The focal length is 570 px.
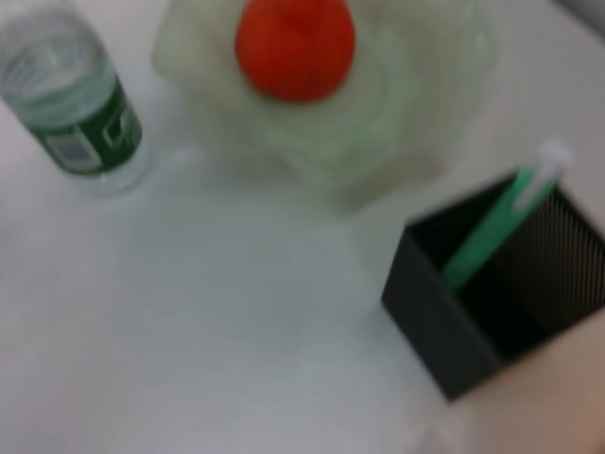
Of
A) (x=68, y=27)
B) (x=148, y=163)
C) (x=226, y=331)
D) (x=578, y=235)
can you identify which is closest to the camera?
(x=578, y=235)

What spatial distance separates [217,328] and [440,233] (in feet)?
0.472

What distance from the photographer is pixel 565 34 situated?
42.8 centimetres

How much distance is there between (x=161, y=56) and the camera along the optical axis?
0.360 m

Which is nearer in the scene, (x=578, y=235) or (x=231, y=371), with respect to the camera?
(x=578, y=235)

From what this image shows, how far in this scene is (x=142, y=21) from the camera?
1.453ft

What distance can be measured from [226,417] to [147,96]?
0.229 m

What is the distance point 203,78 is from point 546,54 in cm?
24.7

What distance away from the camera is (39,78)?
11.23 inches

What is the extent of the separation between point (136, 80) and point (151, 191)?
9.4 centimetres

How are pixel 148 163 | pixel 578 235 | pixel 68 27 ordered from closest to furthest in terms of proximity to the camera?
pixel 578 235, pixel 68 27, pixel 148 163

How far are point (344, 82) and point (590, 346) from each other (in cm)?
23.0

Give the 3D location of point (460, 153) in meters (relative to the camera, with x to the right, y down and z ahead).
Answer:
(0.102, -0.050, 0.385)

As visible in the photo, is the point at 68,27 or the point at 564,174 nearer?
the point at 68,27

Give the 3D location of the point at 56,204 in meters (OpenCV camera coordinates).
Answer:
(-0.163, -0.015, 0.373)

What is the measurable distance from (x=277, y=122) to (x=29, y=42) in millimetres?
162

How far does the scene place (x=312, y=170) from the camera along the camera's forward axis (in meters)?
0.381

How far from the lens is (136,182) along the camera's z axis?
375 millimetres

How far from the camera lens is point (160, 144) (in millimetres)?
392

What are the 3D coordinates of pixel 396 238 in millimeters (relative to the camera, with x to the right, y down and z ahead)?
(55, 7, 359)

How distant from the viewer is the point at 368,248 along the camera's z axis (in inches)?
14.03

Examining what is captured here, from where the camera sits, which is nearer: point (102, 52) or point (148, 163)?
point (102, 52)

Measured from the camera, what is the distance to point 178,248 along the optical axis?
1.176 feet
